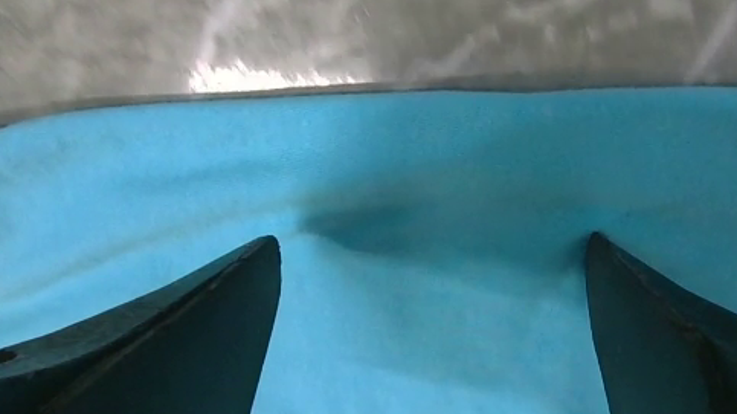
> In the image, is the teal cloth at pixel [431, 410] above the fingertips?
no
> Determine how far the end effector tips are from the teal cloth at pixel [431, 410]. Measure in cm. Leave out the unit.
5.8
